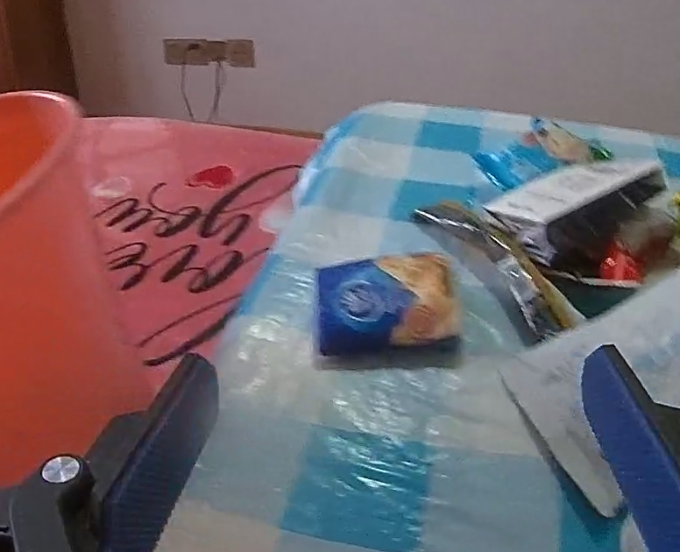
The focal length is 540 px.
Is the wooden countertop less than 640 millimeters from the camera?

I don't see any wooden countertop in this image.

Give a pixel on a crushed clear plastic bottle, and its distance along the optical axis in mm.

I don't see any crushed clear plastic bottle in this image.

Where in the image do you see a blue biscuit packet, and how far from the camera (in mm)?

390,314, 271 millimeters

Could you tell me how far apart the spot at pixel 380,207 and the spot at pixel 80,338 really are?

Straight-line distance, the spot at pixel 380,207 to the spot at pixel 80,338: 237 millimeters.

